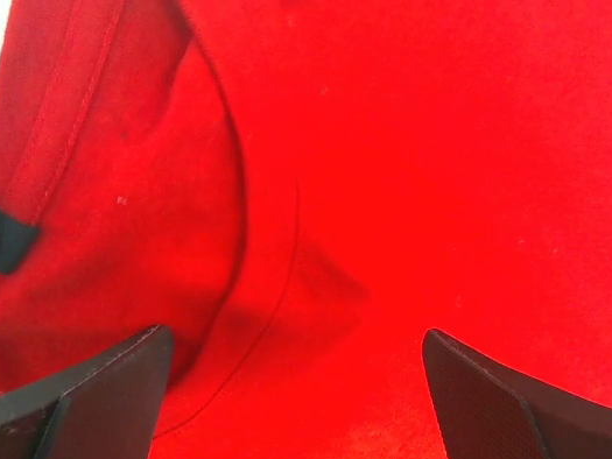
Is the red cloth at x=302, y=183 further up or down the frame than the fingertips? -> up
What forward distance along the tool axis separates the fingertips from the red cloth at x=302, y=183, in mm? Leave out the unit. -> 33
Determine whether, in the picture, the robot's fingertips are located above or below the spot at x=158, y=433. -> above
